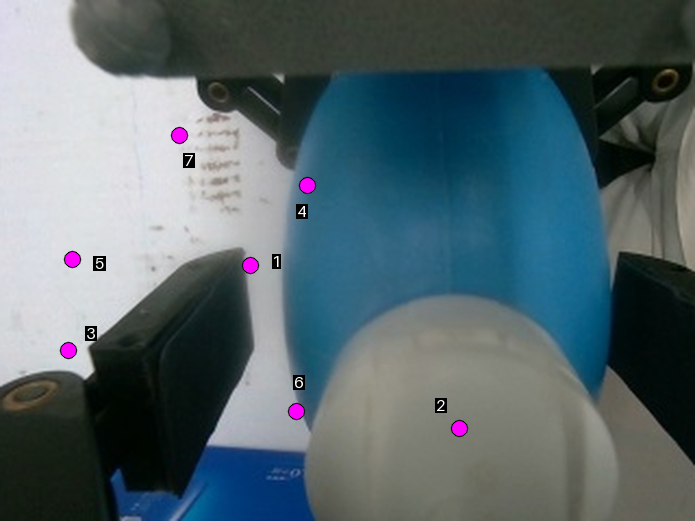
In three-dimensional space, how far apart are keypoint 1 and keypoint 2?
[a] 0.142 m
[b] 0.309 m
b
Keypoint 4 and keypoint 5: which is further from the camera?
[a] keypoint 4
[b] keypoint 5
b
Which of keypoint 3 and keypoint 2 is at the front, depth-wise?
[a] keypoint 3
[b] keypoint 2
b
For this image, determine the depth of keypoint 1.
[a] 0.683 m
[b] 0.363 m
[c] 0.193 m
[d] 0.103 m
b
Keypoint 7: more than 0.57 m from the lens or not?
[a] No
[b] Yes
a
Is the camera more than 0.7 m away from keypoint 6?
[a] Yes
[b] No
b
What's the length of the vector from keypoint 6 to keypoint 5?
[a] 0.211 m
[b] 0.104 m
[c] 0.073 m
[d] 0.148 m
a
